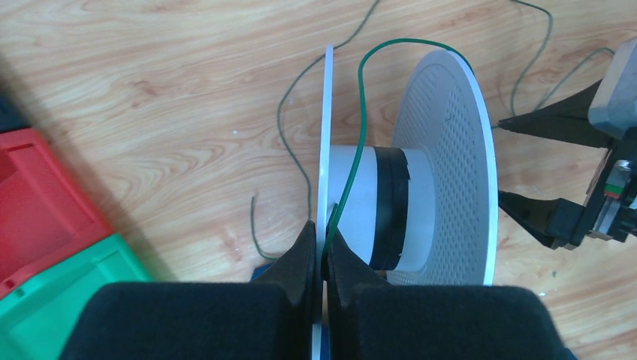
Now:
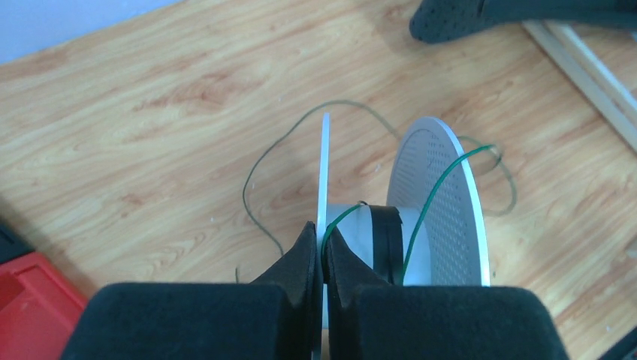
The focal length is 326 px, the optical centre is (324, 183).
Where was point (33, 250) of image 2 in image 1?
[29, 125]
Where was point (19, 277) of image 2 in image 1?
[10, 154]
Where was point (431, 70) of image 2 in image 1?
out of view
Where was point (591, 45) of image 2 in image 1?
out of view
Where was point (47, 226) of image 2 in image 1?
[50, 99]
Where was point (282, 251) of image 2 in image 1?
[311, 188]
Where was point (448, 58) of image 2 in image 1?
out of view
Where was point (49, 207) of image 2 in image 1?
[53, 76]
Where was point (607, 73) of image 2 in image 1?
out of view
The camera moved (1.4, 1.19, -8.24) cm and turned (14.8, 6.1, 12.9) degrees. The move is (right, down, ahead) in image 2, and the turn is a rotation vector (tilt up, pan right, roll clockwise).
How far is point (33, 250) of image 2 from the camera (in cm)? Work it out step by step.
Same point in image 1: (29, 125)
Lens distortion: small
Corrected for the turn = (29, 125) rotated by (-14.8, -6.1, -12.9) degrees = (-43, 288)
Disparity in x = -43 − 33 = -76 px
Pixels from centre = -43 − 324 = -367 px
Depth = (focal length × move right − pixels from centre × move ahead) ÷ disparity = (326 × 1.4 − (-367) × (-8.24)) ÷ (-76) = (456.4 − 3024.08) ÷ (-76) = -2567.68 ÷ (-76) = 33.8 cm
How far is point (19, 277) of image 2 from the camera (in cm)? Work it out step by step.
Same point in image 1: (10, 154)
Lens distortion: small
Corrected for the turn = (10, 154) rotated by (-14.8, -6.1, -12.9) degrees = (-69, 328)
Disparity in x = -69 − 19 = -88 px
Pixels from centre = -69 − 324 = -393 px
Depth = (focal length × move right − pixels from centre × move ahead) ÷ disparity = (326 × 1.4 − (-393) × (-8.24)) ÷ (-88) = (456.4 − 3238.32) ÷ (-88) = -2781.92 ÷ (-88) = 31.6 cm
